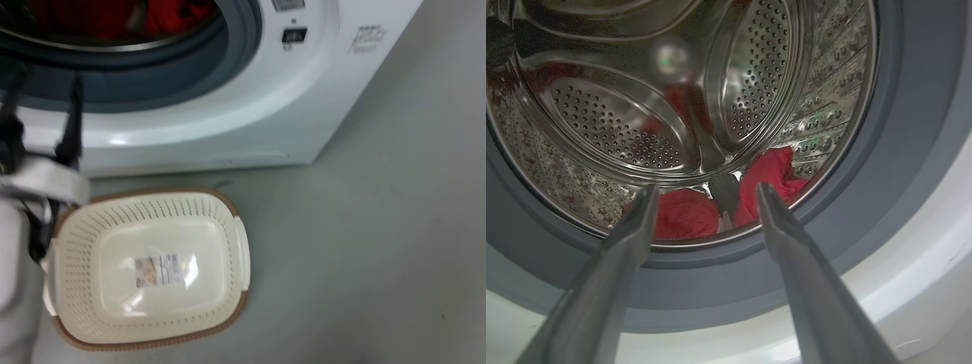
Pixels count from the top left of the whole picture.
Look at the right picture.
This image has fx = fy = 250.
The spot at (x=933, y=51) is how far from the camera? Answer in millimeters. Approximately 158 millimeters.
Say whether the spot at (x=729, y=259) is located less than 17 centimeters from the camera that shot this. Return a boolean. False
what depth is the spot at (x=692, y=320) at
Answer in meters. Approximately 0.212 meters.
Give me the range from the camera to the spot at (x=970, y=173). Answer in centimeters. Approximately 19.7 centimeters.
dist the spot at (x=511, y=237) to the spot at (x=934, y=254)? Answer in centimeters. Approximately 34.6 centimeters.
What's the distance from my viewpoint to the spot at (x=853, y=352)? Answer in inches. Approximately 2.1 inches.
